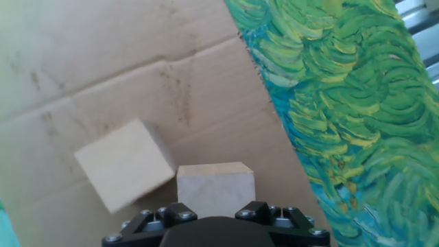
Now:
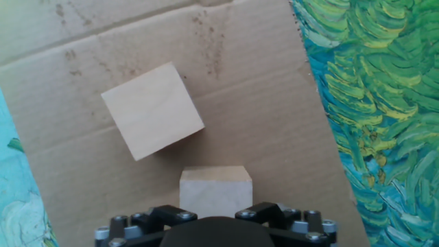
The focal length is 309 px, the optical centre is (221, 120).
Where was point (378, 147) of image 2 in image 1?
[347, 175]
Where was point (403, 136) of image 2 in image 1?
[370, 162]
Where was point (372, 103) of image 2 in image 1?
[336, 134]
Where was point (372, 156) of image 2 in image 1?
[342, 184]
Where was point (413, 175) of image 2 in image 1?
[383, 198]
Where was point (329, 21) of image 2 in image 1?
[286, 63]
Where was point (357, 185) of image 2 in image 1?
[331, 213]
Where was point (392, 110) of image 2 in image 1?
[355, 139]
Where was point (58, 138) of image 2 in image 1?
[40, 197]
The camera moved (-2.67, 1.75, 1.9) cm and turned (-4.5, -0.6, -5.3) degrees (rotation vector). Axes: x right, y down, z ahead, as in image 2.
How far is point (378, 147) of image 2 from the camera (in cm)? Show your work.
In image 1: (347, 175)
Lens distortion: small
Without the rotation = (347, 175) rotated by (4.5, 0.6, 5.3) degrees = (345, 162)
Disparity in x = 345 - 378 = -33 px
Pixels from centre = 345 - 221 = 124 px
Depth = (focal length * move right - pixels from centre * move ahead) / disparity = (309 * (-2.67) - 124 * 1.9) / (-33) = (-825.03 - 235.6) / (-33) = -1060.63 / (-33) = 32.1 cm
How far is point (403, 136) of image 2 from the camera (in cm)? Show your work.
In image 1: (370, 162)
Lens distortion: small
Without the rotation = (370, 162) rotated by (4.5, 0.6, 5.3) degrees = (369, 151)
Disparity in x = 369 - 403 = -34 px
Pixels from centre = 369 - 221 = 148 px
Depth = (focal length * move right - pixels from centre * move ahead) / disparity = (309 * (-2.67) - 148 * 1.9) / (-34) = (-825.03 - 281.2) / (-34) = -1106.23 / (-34) = 32.5 cm
